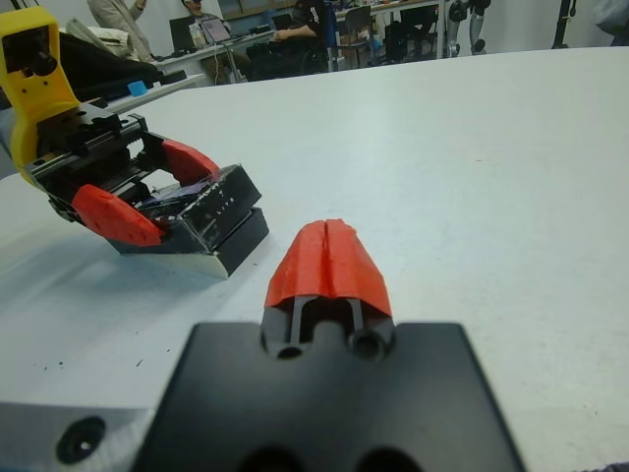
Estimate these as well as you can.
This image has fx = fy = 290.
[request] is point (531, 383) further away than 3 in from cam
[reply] yes
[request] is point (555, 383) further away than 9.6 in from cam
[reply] no
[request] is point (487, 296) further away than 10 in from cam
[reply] no
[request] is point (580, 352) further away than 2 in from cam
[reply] yes
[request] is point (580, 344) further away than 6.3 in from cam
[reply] no
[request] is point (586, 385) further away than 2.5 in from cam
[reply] yes
